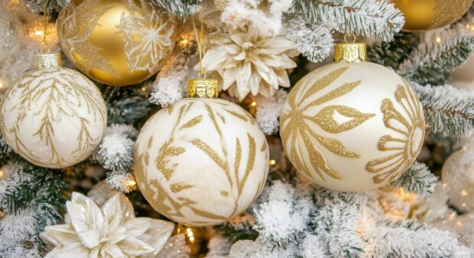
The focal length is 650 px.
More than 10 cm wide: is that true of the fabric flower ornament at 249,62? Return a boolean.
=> false
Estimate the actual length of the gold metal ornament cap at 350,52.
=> Best guess, 1.8 cm.
